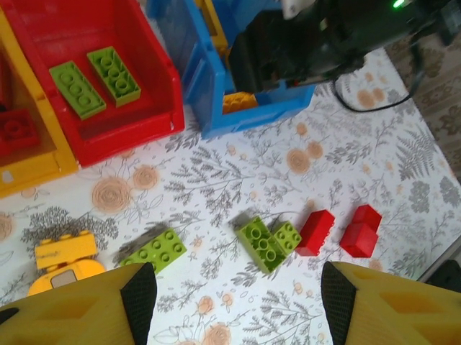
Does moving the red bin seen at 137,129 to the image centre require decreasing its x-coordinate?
no

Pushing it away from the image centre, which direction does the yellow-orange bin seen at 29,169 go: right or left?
left

